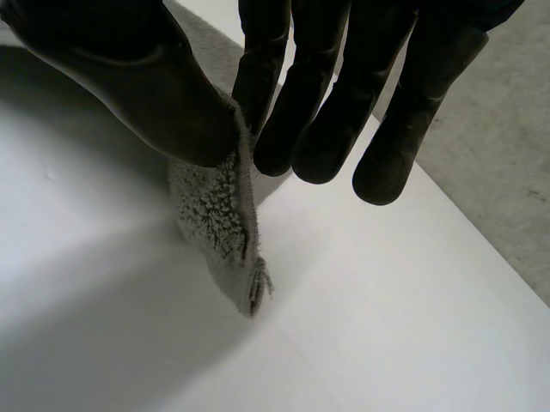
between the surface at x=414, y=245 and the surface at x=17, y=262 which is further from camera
The surface at x=414, y=245.
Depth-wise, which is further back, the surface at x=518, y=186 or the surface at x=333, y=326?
The surface at x=518, y=186.
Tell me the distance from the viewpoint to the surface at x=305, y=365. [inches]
About 9.3 inches.
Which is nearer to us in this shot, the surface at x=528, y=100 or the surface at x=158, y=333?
The surface at x=158, y=333.
